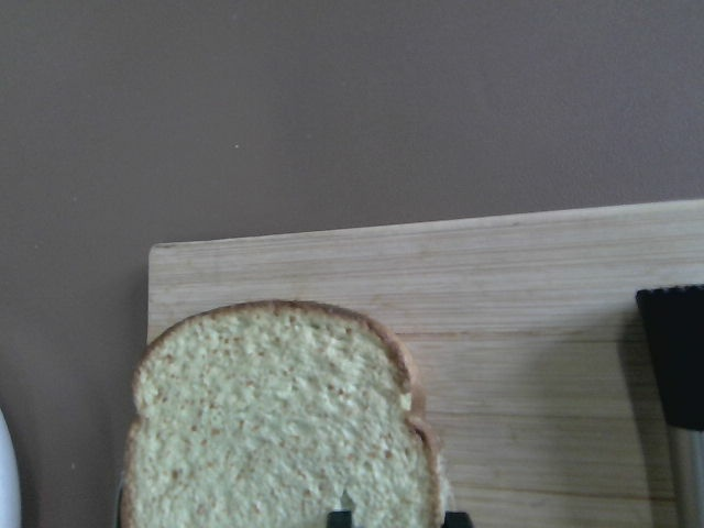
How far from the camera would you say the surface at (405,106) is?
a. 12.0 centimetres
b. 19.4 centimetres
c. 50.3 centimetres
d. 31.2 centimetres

b. 19.4 centimetres

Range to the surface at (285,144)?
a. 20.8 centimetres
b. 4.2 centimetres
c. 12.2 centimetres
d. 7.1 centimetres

a. 20.8 centimetres

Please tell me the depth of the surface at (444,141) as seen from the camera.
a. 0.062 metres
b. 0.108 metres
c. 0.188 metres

c. 0.188 metres

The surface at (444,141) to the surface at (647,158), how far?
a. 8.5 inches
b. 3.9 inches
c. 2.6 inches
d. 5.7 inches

c. 2.6 inches

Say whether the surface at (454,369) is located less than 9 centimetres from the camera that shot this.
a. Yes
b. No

b. No

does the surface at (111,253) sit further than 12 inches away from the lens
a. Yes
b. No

b. No

